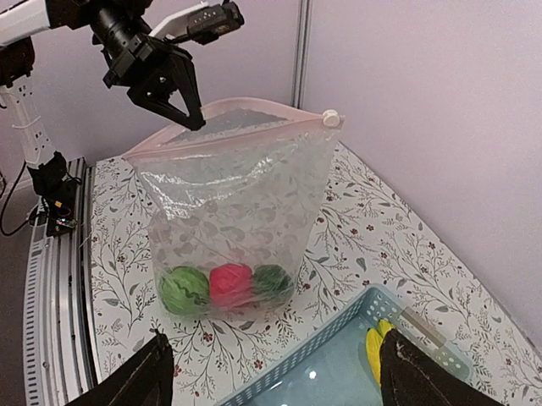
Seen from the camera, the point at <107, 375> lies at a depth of 331 mm.
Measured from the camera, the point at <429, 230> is 586 mm away.
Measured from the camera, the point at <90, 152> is 754 mm away.
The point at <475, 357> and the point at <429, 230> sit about 303 mm from each other.
